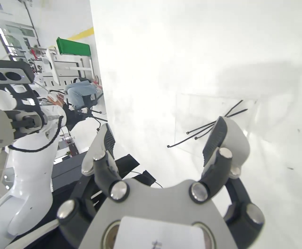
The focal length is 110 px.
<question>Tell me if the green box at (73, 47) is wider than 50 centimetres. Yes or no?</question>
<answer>no</answer>
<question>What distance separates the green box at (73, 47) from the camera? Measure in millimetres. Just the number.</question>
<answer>1880</answer>
